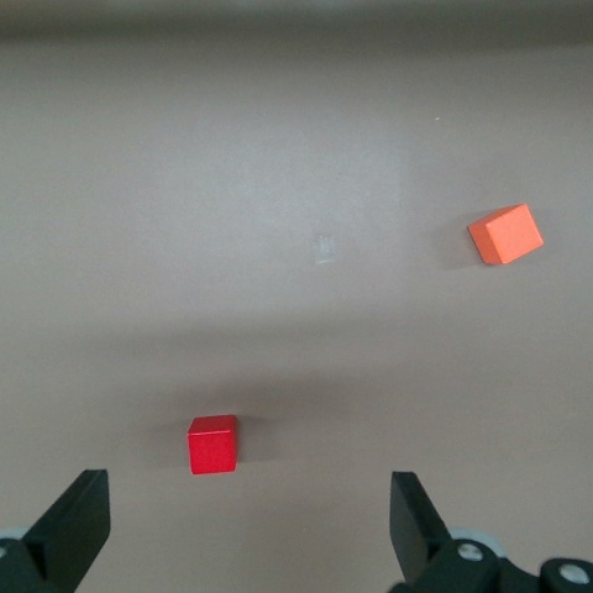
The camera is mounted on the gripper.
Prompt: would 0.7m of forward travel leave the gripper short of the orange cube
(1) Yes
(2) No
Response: 2

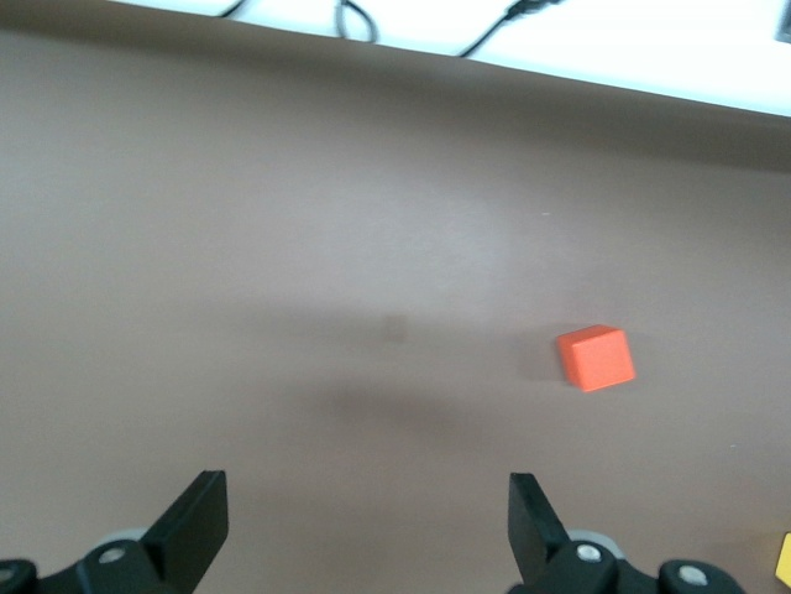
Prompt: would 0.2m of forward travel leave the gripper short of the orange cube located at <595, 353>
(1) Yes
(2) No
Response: 1

